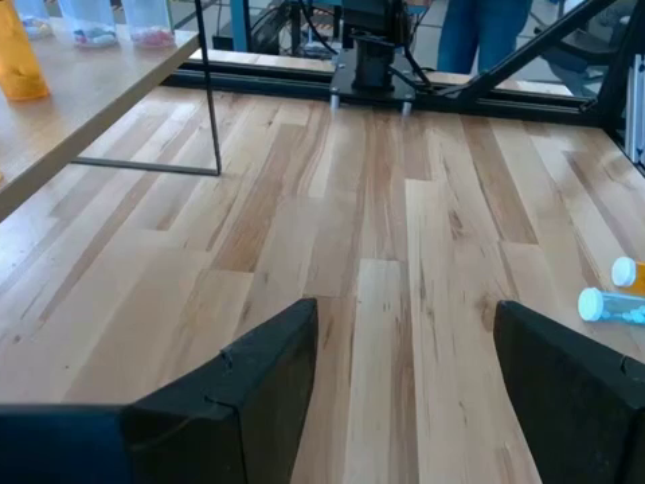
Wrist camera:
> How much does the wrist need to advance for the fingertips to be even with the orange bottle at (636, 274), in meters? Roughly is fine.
About 0.25 meters, forward only.
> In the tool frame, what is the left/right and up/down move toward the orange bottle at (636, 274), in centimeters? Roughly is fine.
Go 22 centimeters to the right and 10 centimeters down.
